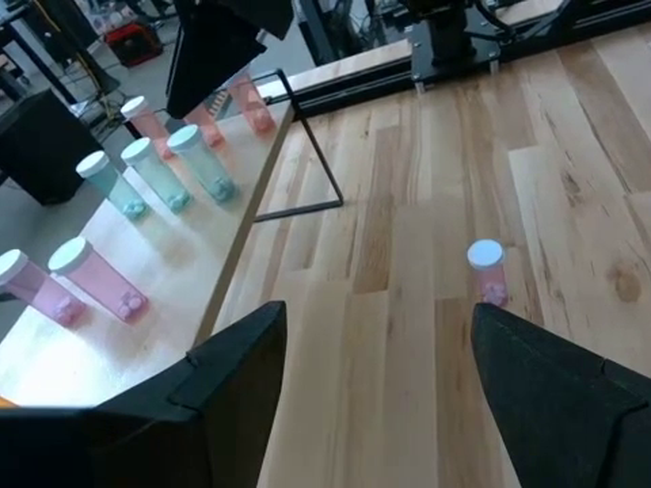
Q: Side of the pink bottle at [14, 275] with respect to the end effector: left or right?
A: left
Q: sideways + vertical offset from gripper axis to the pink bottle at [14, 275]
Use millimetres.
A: 238 millimetres to the left, then 64 millimetres down
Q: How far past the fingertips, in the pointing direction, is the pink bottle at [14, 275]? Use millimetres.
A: approx. 175 millimetres
